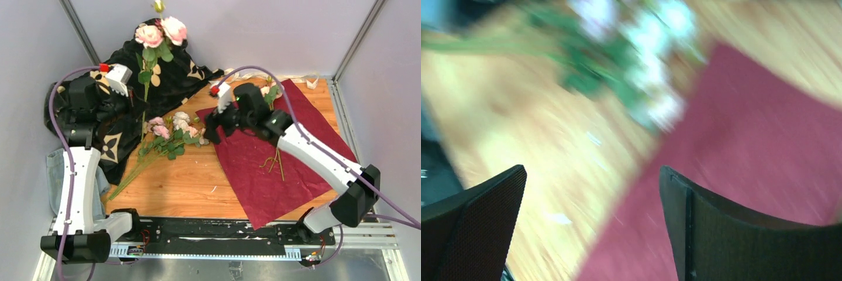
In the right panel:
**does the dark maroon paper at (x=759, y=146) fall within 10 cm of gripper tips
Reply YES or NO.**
NO

